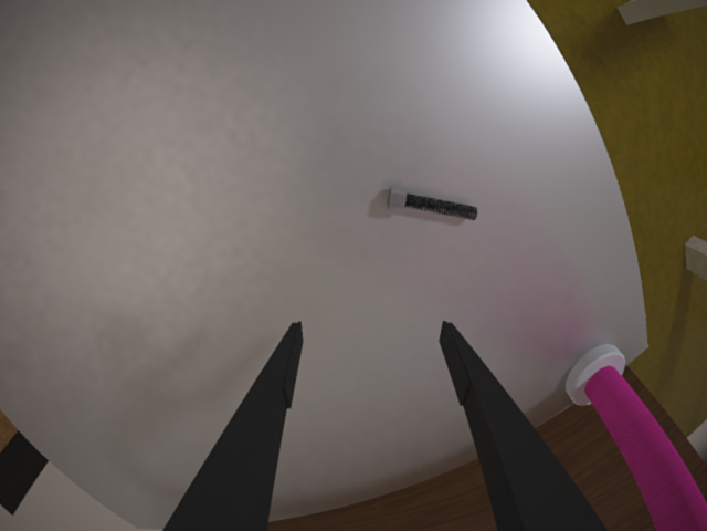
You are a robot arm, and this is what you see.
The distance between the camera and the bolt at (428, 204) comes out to 24.4 cm.
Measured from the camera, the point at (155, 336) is 31.9 cm away.
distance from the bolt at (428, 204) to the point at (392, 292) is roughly 8.8 cm
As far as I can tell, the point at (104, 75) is 21.0 cm from the camera.
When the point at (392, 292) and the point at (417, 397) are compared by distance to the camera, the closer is the point at (392, 292).
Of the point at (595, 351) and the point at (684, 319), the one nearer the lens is the point at (595, 351).
